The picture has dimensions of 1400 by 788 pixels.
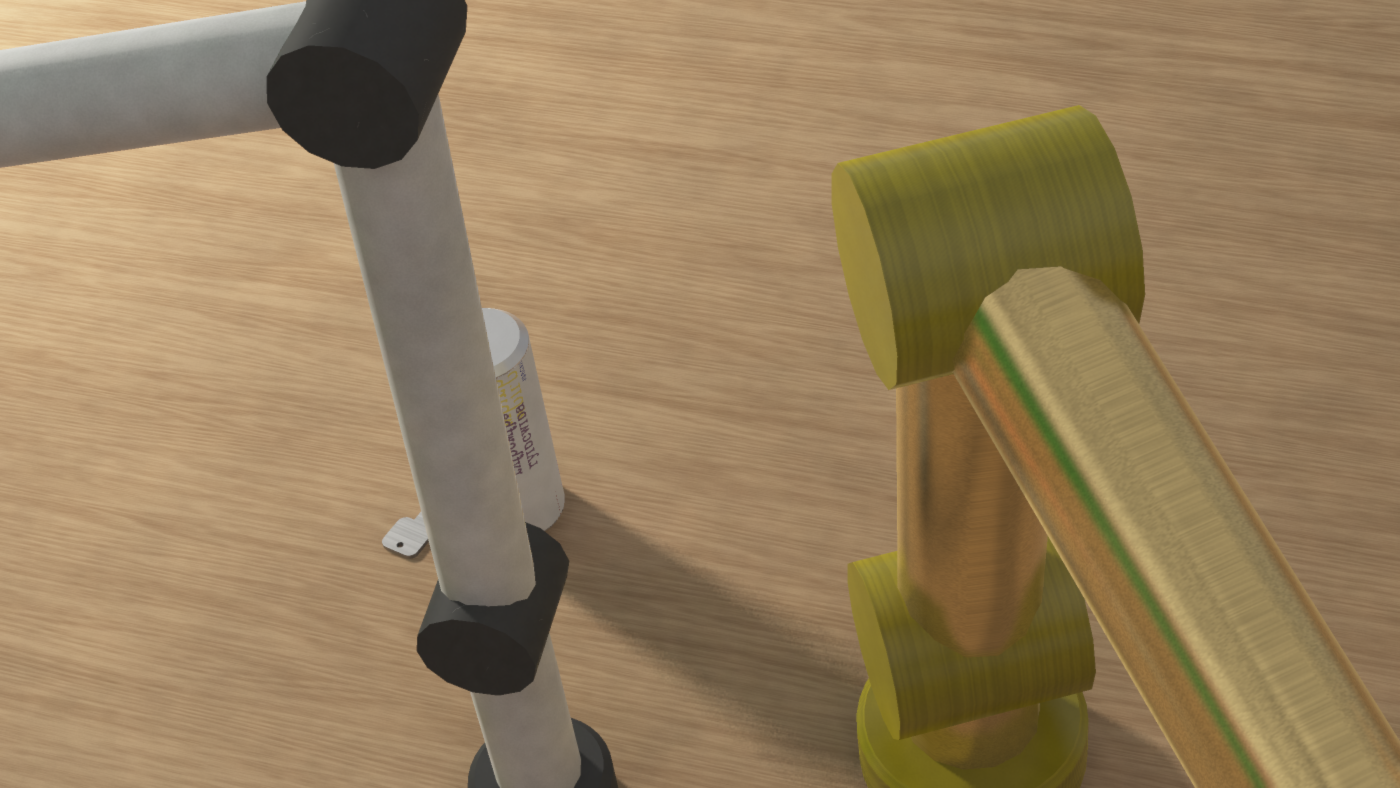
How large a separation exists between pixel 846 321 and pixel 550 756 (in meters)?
0.378

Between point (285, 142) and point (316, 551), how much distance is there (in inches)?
14.00

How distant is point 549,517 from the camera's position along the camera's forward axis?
1.258 m

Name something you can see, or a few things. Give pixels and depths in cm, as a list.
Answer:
- key (407, 537): 127.0 cm

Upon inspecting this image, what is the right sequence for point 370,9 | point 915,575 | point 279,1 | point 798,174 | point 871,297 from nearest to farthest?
point 370,9 → point 871,297 → point 915,575 → point 798,174 → point 279,1

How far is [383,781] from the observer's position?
116.5cm

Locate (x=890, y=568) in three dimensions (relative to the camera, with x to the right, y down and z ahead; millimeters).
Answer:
(85, 78, 1041)

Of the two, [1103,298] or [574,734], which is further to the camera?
[574,734]

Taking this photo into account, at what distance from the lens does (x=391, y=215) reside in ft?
2.708

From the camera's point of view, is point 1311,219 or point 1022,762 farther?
point 1311,219

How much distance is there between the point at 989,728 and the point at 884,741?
6.1 centimetres

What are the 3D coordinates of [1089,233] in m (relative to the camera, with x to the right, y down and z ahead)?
(0.136, -0.056, 0.808)

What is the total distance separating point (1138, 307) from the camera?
82.7 centimetres

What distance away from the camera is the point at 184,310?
1418 millimetres

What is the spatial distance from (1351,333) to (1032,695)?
0.380 m

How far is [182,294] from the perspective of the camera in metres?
1.428

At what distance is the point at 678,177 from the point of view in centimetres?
145.5

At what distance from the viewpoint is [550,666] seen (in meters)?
1.047
